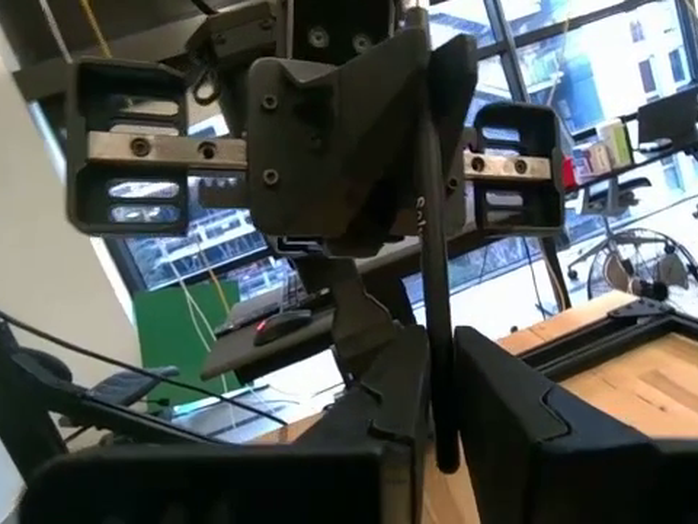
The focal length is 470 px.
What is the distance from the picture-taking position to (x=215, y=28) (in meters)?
0.248

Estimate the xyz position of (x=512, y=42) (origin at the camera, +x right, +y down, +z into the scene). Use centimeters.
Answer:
(120.5, -161.1, 331.8)

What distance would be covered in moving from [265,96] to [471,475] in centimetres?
12.4

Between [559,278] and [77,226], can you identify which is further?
[559,278]

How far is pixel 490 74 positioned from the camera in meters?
3.386

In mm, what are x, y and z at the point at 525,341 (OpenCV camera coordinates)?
(257, 115, 655)

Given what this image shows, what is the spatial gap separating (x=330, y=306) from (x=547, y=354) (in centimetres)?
49.9

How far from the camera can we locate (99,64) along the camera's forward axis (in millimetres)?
155

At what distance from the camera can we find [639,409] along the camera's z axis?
1.460 feet

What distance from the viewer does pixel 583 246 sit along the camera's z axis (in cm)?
302.3

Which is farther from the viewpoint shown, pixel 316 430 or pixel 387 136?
pixel 387 136

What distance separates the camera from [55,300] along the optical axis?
2975 mm

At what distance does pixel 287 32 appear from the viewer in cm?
19.5

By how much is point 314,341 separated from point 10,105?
3007 mm

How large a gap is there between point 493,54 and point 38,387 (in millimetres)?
3586

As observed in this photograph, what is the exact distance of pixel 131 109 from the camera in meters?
0.169

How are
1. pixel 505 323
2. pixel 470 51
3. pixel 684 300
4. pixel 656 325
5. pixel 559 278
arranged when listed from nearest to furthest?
pixel 470 51 → pixel 656 325 → pixel 684 300 → pixel 559 278 → pixel 505 323
